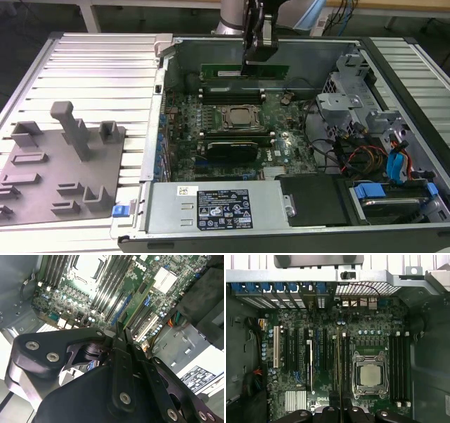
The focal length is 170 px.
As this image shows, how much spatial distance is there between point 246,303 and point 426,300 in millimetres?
308

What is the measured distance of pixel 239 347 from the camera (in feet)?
0.886

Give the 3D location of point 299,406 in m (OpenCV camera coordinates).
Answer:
(-0.080, 0.140, 0.342)

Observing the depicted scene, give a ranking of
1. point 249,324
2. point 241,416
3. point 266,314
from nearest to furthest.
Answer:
point 241,416
point 249,324
point 266,314

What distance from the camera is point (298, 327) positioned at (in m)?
0.354

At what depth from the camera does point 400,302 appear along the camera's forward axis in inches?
14.67

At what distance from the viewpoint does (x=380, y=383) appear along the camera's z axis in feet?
1.186

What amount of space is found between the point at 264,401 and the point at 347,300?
0.851 ft

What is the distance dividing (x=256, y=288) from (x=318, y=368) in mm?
200

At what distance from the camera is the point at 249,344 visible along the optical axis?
0.999 feet

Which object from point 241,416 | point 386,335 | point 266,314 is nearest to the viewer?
point 241,416

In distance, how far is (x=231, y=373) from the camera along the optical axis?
245 mm

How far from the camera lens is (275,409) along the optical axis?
346mm

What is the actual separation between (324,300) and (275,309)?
132 mm

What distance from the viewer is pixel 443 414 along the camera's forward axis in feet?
0.901

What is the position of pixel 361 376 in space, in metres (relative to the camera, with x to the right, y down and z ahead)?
(0.049, 0.080, 0.355)

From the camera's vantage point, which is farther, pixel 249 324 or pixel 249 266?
pixel 249 266

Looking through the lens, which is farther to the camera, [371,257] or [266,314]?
[371,257]

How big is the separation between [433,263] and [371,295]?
7.92 inches

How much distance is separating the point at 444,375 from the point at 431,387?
4.4 centimetres

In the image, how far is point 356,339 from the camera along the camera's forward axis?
1.189 ft

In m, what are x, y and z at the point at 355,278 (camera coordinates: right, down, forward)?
(0.023, -0.078, 0.212)
